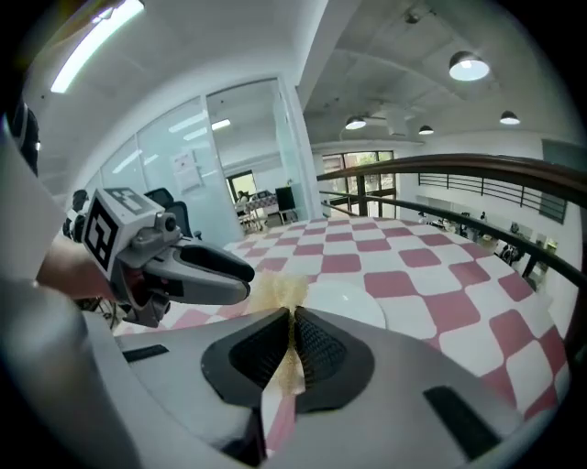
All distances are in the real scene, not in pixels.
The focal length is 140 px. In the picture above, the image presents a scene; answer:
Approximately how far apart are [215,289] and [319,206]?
1.62m

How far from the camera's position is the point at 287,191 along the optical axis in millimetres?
2471

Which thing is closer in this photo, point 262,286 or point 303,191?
point 262,286

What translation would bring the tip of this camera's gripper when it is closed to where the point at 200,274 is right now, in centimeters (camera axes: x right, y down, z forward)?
(-7.8, -1.7, 0.3)

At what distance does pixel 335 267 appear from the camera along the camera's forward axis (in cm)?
28.2

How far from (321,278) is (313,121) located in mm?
4373

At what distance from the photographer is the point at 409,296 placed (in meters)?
0.17

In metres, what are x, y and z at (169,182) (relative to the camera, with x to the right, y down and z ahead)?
(-1.463, -0.621, 1.233)

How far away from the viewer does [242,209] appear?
296.6cm

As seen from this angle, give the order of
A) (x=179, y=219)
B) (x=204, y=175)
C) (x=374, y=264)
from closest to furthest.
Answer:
(x=374, y=264)
(x=179, y=219)
(x=204, y=175)

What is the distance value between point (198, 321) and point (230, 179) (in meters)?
4.39

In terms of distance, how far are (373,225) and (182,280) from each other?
50.1 centimetres

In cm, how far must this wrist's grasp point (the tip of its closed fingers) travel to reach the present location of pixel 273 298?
1.9

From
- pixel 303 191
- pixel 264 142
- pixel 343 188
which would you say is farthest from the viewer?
pixel 343 188

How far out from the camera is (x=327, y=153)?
4.01 m

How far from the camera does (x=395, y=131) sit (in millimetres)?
2690

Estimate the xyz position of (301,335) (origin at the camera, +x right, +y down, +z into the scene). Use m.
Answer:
(0.006, 0.078, 0.092)

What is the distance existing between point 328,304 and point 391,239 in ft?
0.86

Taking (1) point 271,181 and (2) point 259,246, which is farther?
(1) point 271,181

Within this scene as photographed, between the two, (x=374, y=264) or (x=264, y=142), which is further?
(x=264, y=142)

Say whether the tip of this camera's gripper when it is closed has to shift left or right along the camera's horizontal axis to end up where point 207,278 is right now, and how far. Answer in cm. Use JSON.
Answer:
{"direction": "left", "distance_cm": 7.1}

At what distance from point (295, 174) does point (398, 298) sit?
1.85m

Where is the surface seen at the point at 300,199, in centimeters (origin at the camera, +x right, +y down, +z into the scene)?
(9.8, -51.6, 192.0)

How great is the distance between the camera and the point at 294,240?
1.535ft

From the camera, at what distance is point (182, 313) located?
0.22 metres

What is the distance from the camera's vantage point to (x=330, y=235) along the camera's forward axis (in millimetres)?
434

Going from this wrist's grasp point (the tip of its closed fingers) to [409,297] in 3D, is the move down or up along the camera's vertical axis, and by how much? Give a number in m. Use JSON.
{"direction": "down", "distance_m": 0.043}
